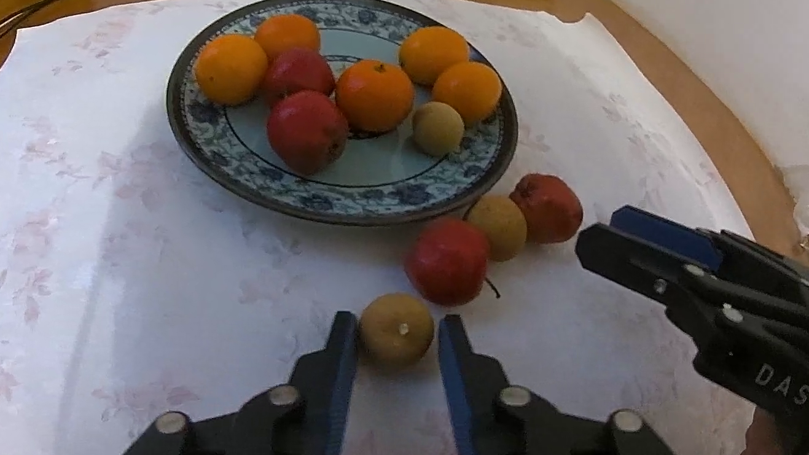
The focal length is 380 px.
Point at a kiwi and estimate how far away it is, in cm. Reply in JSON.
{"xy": [394, 324], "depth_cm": 11.2}
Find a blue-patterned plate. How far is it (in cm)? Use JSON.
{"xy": [380, 183], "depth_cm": 15.9}
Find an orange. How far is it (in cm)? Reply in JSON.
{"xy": [230, 67], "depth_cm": 14.1}
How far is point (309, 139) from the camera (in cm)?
13.4
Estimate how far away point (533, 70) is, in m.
0.255
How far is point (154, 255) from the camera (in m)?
0.124
